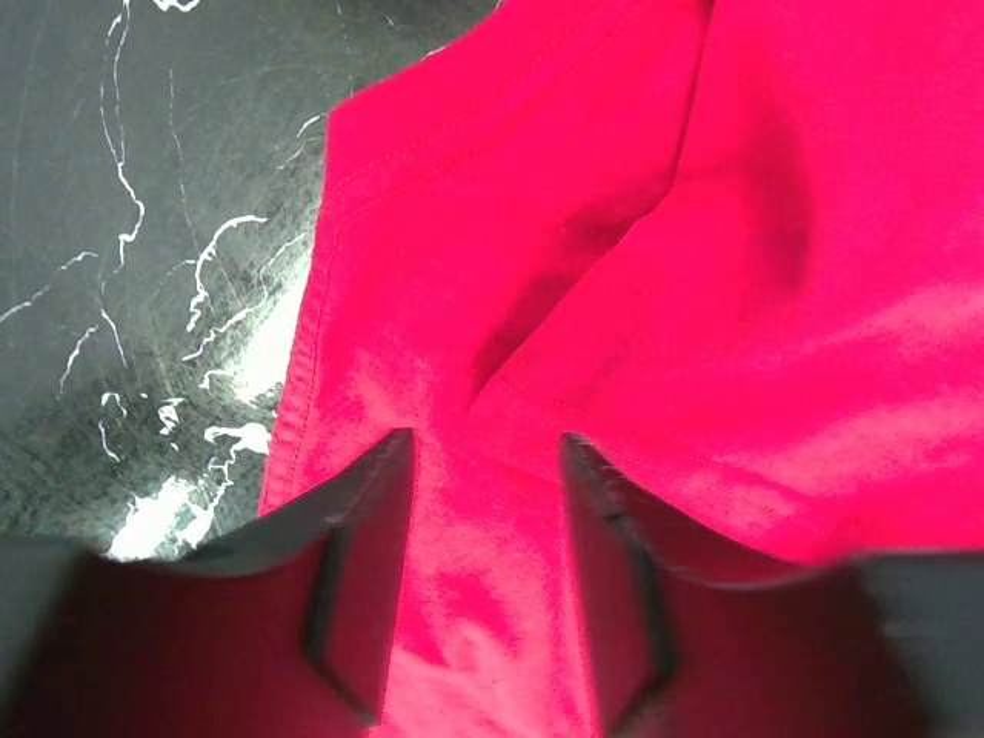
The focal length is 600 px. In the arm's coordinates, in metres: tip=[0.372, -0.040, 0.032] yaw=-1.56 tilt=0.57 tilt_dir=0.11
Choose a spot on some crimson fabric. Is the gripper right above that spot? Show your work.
Crimson fabric: at (671, 231)
Spot straight below the gripper: (491, 425)
Offset right in the image ≈ 0.044 m
Offset up in the image ≈ 0.054 m
Image right, in the arm's axes = (cos(yaw), sin(yaw)) = (cos(-1.56), sin(-1.56)) = (0.011, -1.000)
Image up, in the arm's axes = (-sin(yaw), cos(yaw)) = (1.000, 0.011)
Move = offset right * image right + offset up * image up = 0.044 * (0.011, -1.000) + 0.054 * (1.000, 0.011) = (0.054, -0.043) m
Target = tip + move = (0.372, -0.040) + (0.054, -0.043) = (0.426, -0.083) m
Distance to move = sqrt(0.054^2 + (-0.043)^2) = 0.069 m
Lined up (within 0.02 m)? 0.069 >= 0.02, so no
